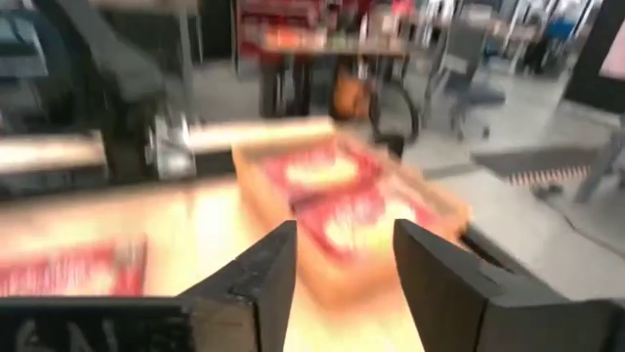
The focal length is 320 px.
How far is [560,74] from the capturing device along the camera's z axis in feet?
16.23

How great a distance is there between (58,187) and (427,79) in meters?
3.66

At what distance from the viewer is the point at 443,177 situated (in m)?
2.26

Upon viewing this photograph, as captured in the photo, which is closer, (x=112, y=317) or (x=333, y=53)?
(x=112, y=317)

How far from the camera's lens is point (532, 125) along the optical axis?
3489 millimetres

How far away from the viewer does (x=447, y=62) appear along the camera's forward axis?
290.5 cm

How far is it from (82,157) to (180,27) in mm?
2667

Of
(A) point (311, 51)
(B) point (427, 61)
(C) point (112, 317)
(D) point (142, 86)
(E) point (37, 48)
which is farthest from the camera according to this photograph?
(B) point (427, 61)

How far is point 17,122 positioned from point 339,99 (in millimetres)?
2391

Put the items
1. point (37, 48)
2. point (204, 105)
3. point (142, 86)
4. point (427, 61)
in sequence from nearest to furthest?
1. point (142, 86)
2. point (37, 48)
3. point (204, 105)
4. point (427, 61)

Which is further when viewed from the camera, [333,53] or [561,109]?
[561,109]

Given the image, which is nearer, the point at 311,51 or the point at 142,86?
the point at 142,86

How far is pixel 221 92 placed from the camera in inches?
134.10

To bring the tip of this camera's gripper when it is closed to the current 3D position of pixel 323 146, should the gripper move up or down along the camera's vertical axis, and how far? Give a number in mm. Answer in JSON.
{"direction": "up", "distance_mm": 68}

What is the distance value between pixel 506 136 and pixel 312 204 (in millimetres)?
3430

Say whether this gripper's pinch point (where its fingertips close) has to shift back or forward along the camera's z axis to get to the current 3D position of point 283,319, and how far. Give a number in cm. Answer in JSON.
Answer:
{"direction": "back", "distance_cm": 2.7}

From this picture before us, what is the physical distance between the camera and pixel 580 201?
213.3 cm

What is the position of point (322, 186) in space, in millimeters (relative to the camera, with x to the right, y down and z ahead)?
(11, 11, 397)

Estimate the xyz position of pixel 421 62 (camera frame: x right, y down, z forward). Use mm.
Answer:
(1268, -1363, 3705)

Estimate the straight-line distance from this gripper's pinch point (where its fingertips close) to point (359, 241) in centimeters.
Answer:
18.5

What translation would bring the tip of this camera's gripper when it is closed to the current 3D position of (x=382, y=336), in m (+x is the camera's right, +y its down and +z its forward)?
(0.047, 0.117, 0.156)

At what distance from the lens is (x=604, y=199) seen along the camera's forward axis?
219.3cm

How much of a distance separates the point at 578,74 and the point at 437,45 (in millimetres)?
2042

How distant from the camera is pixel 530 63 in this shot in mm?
5030

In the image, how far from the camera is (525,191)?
86.60 inches

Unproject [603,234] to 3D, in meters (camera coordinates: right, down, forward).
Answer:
(1.703, 0.335, 1.834)

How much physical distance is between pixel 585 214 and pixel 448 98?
151.0 centimetres
